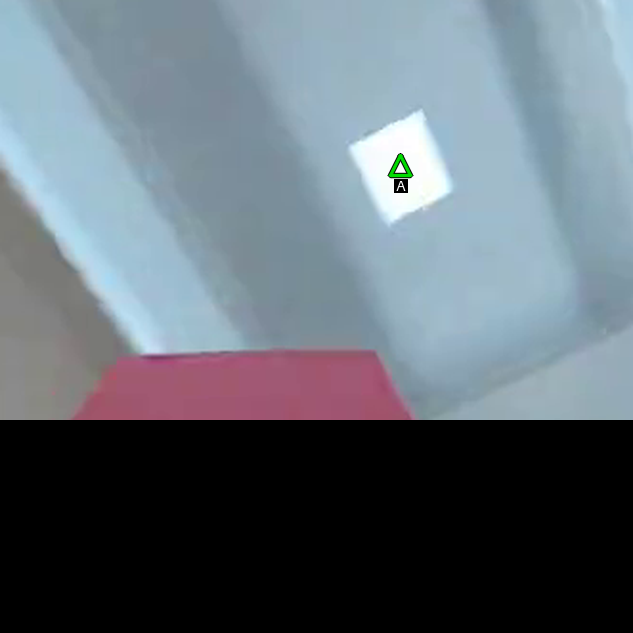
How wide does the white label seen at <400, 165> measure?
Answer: 1.5 inches.
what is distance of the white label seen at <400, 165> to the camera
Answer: 14.0 inches.
